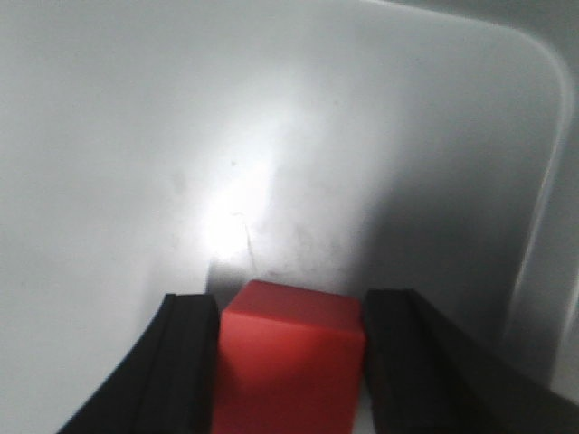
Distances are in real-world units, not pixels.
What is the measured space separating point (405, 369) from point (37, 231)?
0.136 m

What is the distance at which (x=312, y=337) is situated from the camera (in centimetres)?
10.2

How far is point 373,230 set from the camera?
14.7 cm

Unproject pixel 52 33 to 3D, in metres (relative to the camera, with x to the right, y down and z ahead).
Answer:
(-0.085, -0.061, 0.162)

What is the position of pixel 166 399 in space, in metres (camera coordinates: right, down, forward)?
(-0.021, 0.034, 0.079)

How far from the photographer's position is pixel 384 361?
92 mm

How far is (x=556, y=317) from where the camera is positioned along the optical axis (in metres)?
0.126

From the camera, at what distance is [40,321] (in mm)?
162

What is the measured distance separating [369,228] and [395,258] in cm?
1.3

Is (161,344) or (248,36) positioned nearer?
(161,344)

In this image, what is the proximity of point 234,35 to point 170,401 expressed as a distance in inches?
4.67

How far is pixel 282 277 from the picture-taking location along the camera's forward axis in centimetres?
15.1

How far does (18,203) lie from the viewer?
6.42 inches

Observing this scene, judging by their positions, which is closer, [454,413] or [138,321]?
[454,413]

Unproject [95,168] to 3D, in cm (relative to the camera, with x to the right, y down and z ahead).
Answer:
(-6.8, -1.2, 15.9)

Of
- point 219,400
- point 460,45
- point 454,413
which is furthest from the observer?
point 460,45

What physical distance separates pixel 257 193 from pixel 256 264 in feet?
0.080

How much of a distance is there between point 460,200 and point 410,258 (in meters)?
0.024

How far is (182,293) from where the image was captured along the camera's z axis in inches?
6.23

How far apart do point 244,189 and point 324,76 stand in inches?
1.82

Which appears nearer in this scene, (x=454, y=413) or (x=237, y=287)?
(x=454, y=413)

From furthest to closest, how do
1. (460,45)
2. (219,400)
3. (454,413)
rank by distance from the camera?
1. (460,45)
2. (219,400)
3. (454,413)

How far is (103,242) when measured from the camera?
0.160 metres
